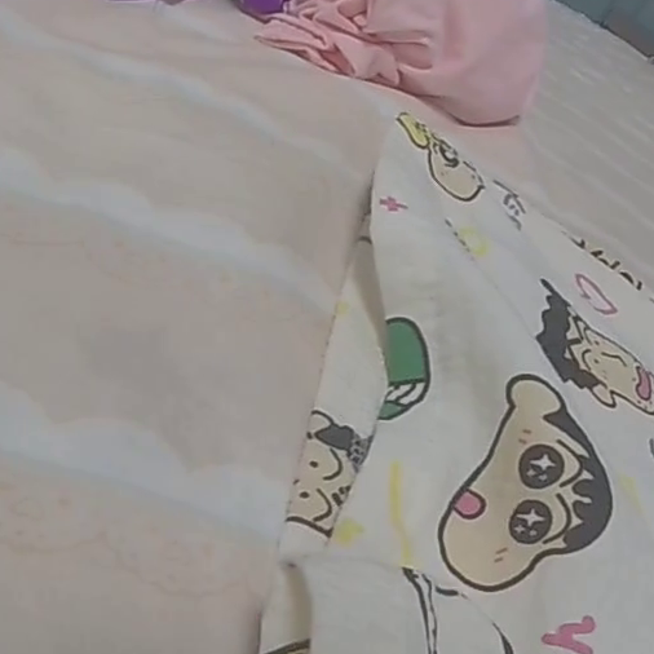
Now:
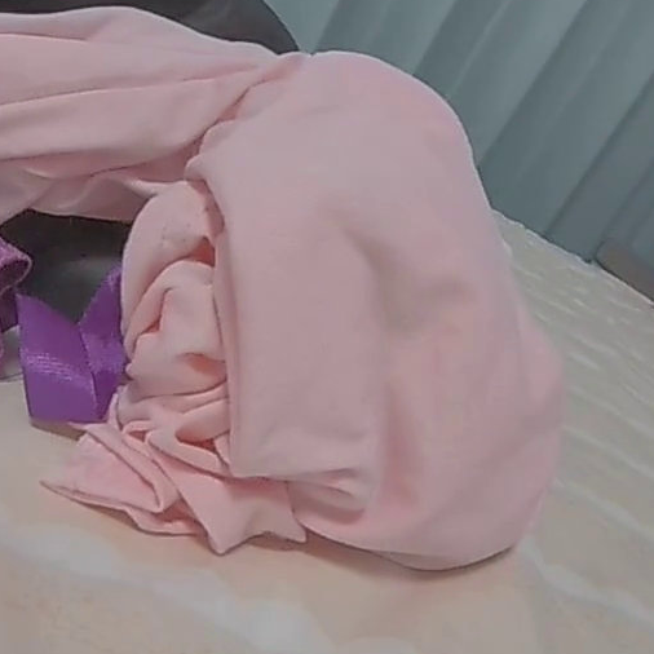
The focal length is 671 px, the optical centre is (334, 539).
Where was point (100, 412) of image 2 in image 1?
[282, 7]
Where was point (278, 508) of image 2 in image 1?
[387, 55]
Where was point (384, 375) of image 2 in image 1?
out of view
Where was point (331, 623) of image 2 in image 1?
[417, 118]
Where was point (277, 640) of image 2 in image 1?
[392, 114]
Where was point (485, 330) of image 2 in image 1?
out of view
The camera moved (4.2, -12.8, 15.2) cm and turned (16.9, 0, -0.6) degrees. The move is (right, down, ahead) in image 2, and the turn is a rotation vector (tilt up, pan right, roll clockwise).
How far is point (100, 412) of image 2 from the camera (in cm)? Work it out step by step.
In image 1: (282, 7)
Lens distortion: too large to triangulate
Depth by eye: about 17.5 cm
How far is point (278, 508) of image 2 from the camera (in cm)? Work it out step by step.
In image 1: (387, 55)
Lens distortion: too large to triangulate
Depth by eye: about 17.2 cm
